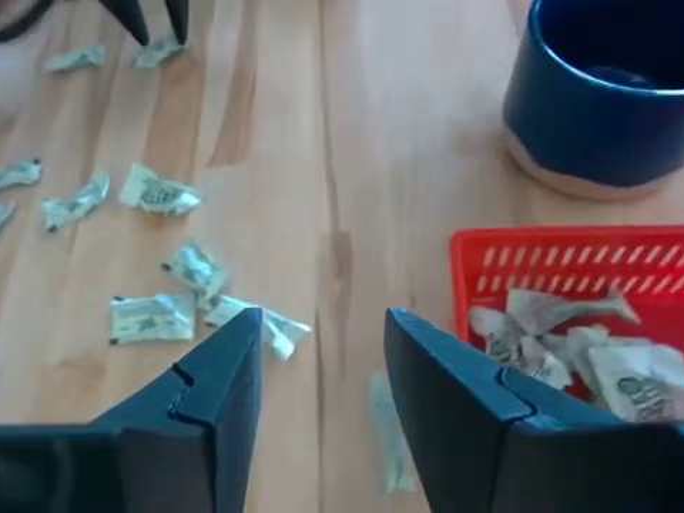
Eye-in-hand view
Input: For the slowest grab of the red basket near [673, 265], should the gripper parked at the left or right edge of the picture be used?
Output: left
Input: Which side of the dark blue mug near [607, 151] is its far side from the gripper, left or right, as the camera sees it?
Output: right
